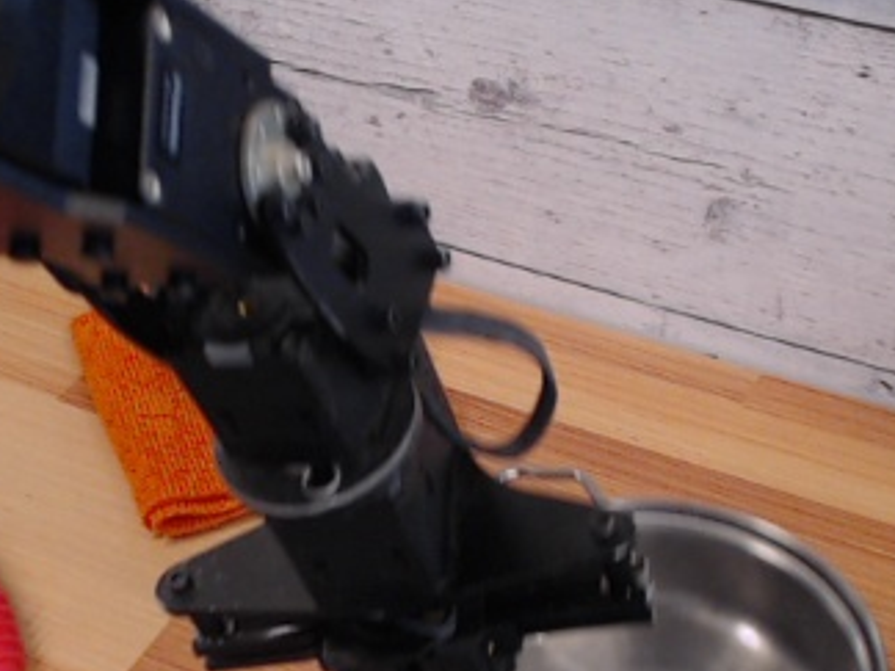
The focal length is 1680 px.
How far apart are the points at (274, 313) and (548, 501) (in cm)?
8.5
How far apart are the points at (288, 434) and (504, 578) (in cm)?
6.1
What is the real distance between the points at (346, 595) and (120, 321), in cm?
8.1
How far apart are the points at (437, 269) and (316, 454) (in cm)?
4.2
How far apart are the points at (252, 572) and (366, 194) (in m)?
0.10
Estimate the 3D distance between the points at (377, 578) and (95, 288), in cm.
8.7
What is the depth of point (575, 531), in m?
0.34
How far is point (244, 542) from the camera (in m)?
0.36
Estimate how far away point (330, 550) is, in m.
0.33
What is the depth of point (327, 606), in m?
0.34
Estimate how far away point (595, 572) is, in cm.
35.2
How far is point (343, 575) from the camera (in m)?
0.34
